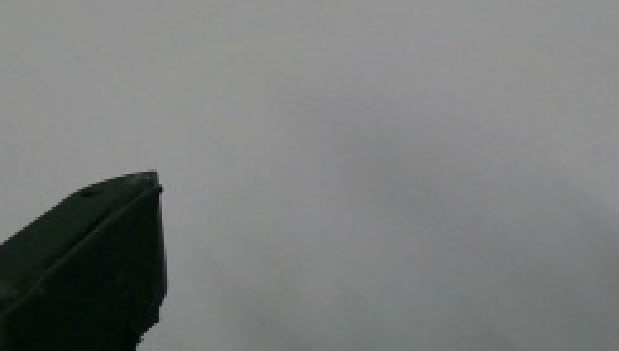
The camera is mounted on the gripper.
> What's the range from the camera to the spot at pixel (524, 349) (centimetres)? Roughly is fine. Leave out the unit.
12
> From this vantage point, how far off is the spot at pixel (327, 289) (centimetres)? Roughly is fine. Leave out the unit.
14
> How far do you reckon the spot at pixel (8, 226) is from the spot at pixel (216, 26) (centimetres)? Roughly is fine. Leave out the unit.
9
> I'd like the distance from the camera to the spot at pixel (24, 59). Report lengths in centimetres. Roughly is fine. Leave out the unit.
21
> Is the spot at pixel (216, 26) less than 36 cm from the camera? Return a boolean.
True
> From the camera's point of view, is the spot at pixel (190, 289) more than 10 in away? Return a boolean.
False
